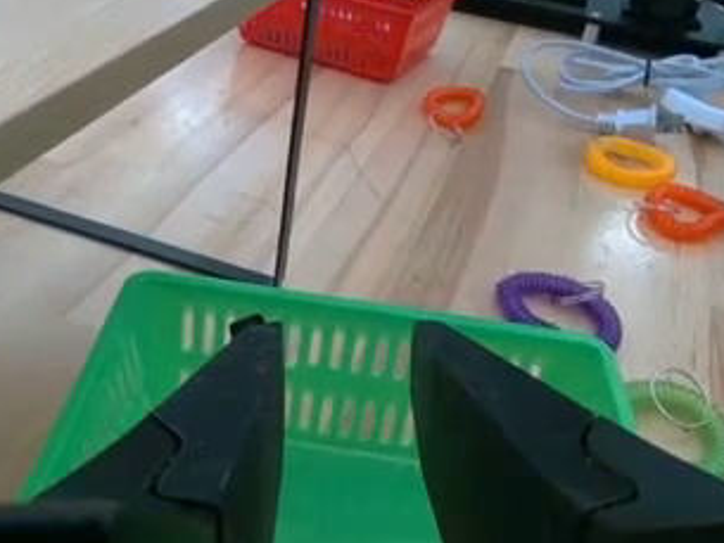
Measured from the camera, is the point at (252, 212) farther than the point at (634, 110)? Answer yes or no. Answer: no
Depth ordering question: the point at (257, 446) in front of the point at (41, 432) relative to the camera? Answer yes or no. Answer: yes
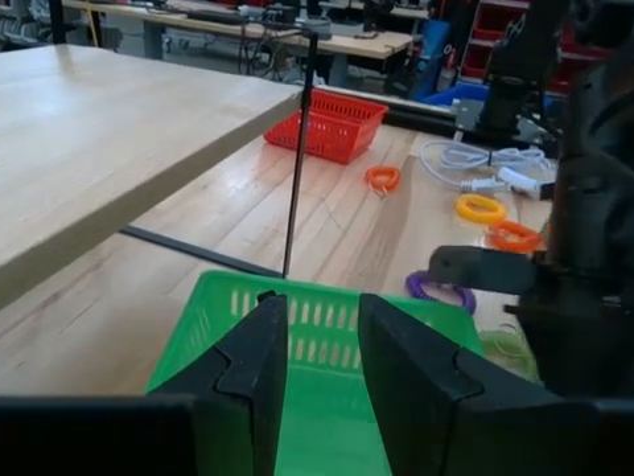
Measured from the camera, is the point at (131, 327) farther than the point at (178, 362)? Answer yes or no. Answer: yes
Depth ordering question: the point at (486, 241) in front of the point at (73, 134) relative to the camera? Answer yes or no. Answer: no
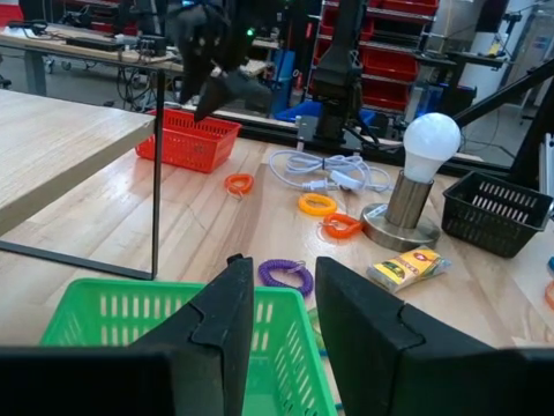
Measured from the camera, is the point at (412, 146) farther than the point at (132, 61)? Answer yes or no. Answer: no
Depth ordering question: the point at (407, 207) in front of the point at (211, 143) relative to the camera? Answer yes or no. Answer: yes
